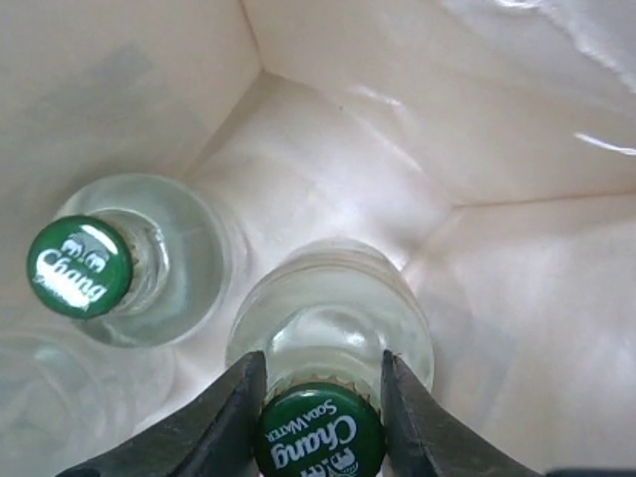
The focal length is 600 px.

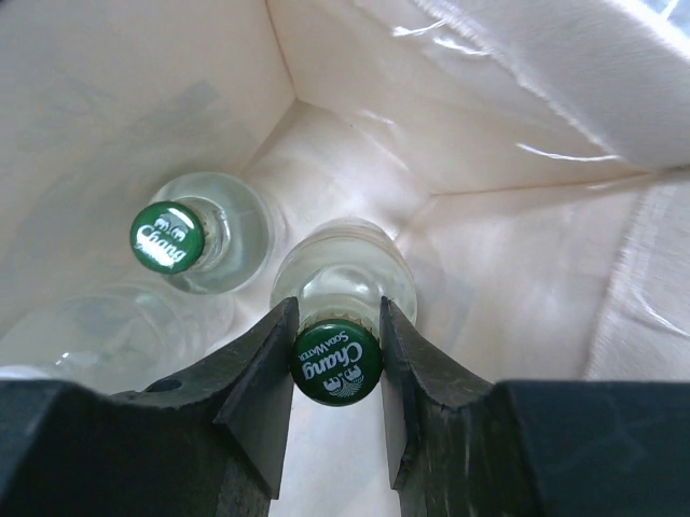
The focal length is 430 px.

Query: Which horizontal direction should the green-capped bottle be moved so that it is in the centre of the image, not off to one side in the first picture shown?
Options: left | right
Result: right
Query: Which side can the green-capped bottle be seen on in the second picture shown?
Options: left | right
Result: left
